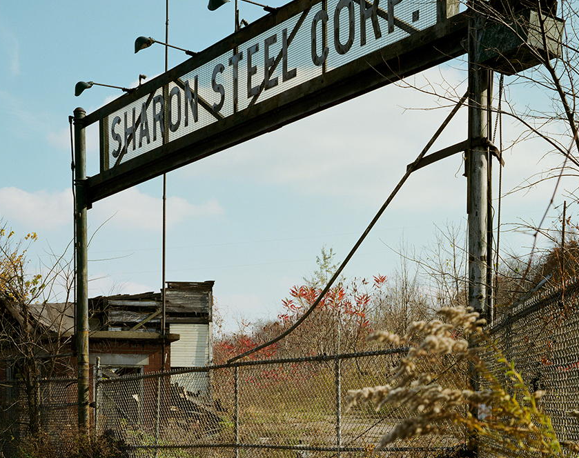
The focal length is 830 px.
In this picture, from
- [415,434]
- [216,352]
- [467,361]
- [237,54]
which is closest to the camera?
[415,434]

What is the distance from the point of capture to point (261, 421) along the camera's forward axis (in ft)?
33.0

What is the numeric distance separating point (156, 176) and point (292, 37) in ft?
10.9

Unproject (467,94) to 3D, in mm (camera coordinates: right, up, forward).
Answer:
(1403, 1065, 6592)

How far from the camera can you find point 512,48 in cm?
618

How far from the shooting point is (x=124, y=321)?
60.8 ft

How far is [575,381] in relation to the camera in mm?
4242

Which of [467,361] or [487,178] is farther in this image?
[487,178]

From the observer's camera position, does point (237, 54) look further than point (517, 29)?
Yes

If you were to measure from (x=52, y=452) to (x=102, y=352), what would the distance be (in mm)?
6361

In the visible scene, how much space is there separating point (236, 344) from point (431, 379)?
40.1m

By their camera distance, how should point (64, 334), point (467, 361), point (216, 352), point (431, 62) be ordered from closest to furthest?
1. point (467, 361)
2. point (431, 62)
3. point (64, 334)
4. point (216, 352)

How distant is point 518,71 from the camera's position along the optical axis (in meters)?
6.33

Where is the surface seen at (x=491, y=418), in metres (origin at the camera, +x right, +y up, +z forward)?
(0.50, -0.47, 2.09)

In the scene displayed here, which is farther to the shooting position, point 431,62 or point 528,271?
point 431,62

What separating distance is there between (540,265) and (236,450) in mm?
4343

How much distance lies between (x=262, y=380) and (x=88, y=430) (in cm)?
275

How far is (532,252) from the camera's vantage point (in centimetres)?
556

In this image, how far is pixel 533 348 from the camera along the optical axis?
4.86 meters

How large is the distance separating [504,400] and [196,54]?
863cm

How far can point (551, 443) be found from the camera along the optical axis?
204cm

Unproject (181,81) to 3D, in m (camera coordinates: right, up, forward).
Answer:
(-1.35, 1.85, 10.40)

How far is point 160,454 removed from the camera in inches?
403
